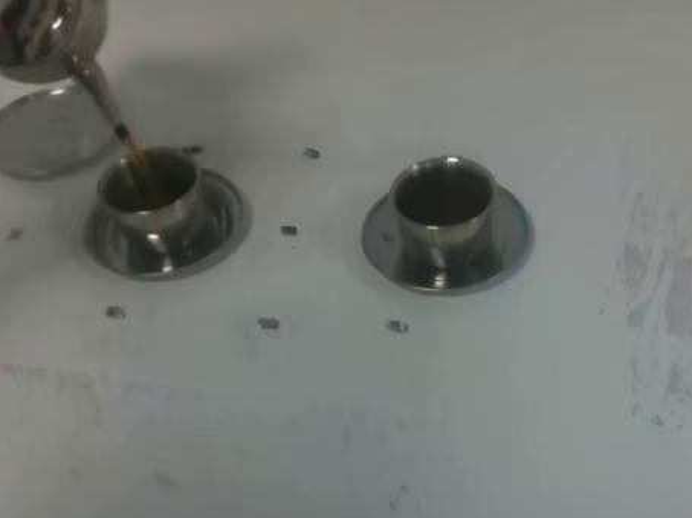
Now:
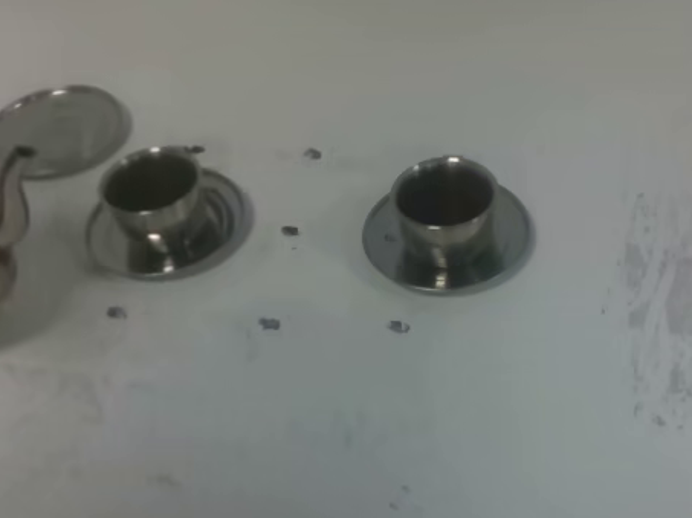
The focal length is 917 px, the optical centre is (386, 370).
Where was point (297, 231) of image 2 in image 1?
[295, 231]
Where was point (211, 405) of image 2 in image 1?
[210, 405]
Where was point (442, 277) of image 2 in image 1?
[441, 277]
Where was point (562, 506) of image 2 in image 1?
[561, 505]
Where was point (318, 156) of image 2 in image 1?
[317, 156]
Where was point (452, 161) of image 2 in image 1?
[451, 161]
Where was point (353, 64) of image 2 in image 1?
[352, 65]
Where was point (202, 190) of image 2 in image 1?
[201, 190]
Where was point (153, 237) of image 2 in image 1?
[152, 237]
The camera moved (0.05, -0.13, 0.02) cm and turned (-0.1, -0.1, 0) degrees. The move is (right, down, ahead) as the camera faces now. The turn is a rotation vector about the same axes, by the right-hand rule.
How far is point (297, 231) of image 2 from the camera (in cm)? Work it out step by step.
Same point in image 1: (295, 231)
Lens distortion: small
Corrected for the turn = (295, 231) rotated by (0.1, 0.1, 0) degrees = (297, 229)
Disparity in y = 229 - 231 = -2 px, too small to triangulate
Depth ~ 54.6 cm
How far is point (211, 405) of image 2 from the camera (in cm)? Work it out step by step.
Same point in image 1: (210, 405)
Lens distortion: small
Corrected for the turn = (210, 405) rotated by (0.1, 0.1, 0) degrees = (212, 403)
Disparity in y = 403 - 405 = -2 px, too small to triangulate
Depth ~ 46.5 cm
